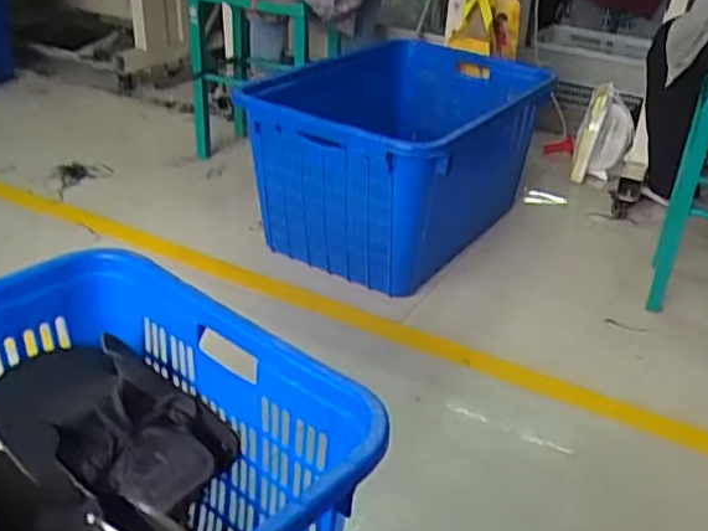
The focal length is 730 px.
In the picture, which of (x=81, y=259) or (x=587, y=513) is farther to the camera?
(x=587, y=513)

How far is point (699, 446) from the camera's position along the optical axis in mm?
1238

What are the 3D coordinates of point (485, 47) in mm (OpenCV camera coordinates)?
(385, -638, 2096)

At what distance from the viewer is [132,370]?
895 millimetres

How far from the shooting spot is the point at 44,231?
69.83 inches

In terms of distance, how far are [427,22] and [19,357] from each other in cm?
208.8

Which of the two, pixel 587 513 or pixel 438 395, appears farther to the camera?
pixel 438 395

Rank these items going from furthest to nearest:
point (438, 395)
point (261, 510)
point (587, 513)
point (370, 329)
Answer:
point (370, 329) > point (438, 395) > point (587, 513) > point (261, 510)

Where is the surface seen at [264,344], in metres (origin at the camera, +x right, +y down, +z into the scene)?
(-0.098, 0.088, 0.820)

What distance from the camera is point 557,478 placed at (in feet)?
3.844

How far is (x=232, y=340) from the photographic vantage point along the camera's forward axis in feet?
2.782

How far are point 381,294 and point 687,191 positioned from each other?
727 mm

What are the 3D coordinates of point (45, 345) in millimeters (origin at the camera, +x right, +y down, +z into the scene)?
(-389, 101, 959)

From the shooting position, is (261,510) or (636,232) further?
(636,232)

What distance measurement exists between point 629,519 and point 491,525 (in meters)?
0.227

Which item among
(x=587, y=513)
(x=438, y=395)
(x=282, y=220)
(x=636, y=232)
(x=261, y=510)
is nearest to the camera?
(x=261, y=510)

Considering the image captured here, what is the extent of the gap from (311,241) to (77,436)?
34.62 inches

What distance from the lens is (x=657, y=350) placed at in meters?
1.480

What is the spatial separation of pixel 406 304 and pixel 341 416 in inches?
32.35

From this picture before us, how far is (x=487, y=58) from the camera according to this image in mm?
2049

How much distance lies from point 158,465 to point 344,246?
2.683ft

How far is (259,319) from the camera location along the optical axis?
1566mm

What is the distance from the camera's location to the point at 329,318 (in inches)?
59.50
